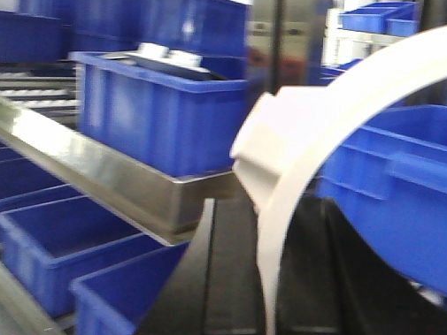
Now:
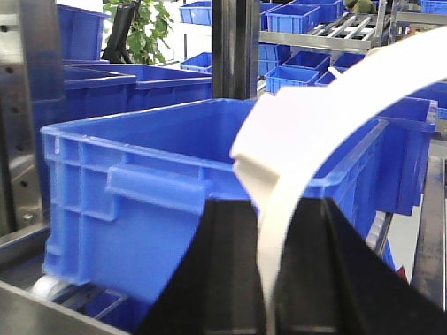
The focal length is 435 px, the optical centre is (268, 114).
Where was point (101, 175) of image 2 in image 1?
[378, 160]
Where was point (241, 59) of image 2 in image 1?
hidden
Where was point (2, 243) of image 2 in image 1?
hidden
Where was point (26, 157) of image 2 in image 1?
hidden
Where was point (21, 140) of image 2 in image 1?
hidden
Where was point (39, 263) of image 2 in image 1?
hidden
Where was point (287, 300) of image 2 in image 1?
on the gripper
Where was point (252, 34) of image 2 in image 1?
out of view
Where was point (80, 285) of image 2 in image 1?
hidden
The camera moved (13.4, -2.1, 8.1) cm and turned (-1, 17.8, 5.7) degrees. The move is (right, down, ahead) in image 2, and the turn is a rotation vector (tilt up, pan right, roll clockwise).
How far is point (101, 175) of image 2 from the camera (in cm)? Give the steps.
In image 1: (378, 160)
Lens distortion: small
With the camera's turn undone = (378, 160) rotated by (1, -17.8, -5.7) degrees = (244, 147)
Shift in x = 244 - 101 = 143 px
Pixels from centre = 244 - 268 = -24 px
Depth = (focal length * move right - pixels from centre * move ahead) / shift = (435 * 13.4 - (-24) * 8.1) / 143 = (5829 - (-194.4)) / 143 = 6023.4 / 143 = 42.1 cm
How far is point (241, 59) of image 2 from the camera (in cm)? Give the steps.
In image 1: hidden, so can't triangulate
Depth by eye ≈ 104.5 cm
